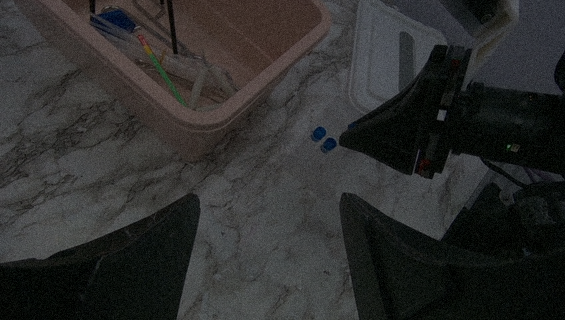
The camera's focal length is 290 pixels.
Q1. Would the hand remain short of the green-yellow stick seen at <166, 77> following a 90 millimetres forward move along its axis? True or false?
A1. true

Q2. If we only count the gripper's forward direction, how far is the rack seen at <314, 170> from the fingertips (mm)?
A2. 167 millimetres

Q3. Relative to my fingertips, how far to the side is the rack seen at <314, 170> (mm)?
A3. right: 48 millimetres

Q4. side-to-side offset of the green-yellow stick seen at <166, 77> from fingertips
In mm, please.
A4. left: 128 millimetres

